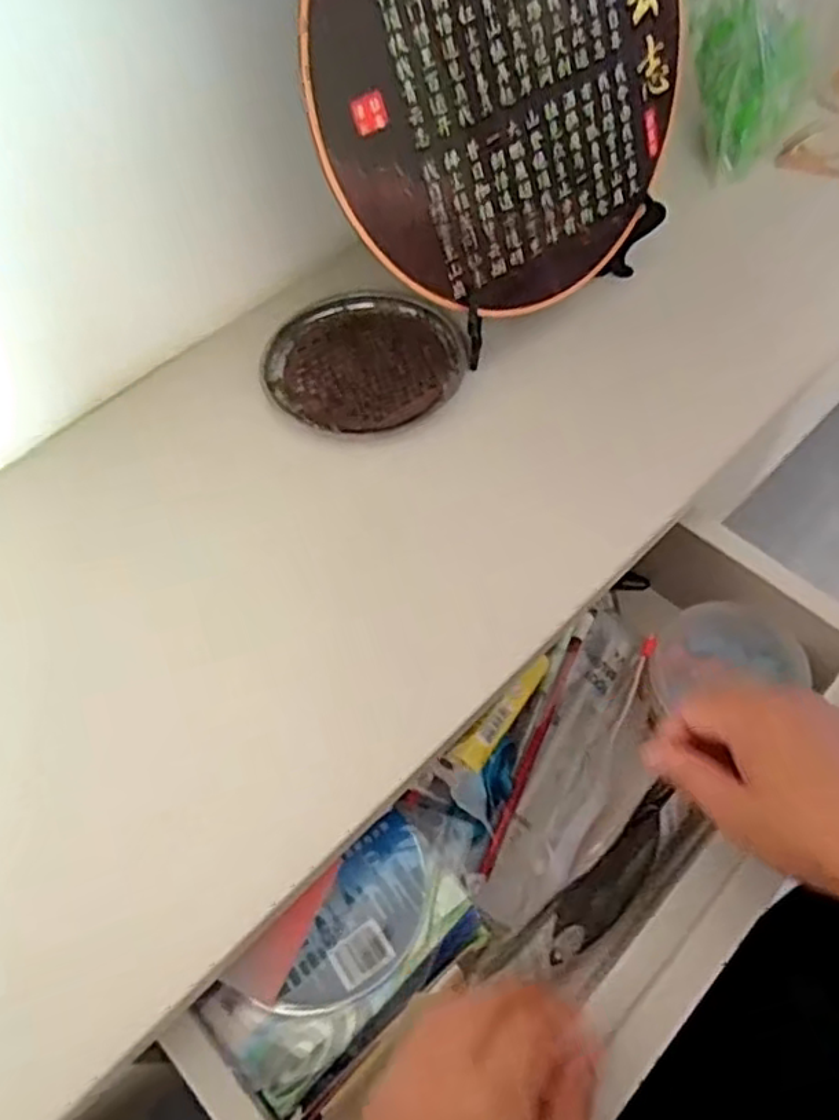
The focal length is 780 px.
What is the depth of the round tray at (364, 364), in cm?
58.3
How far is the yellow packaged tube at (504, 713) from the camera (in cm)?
50.6
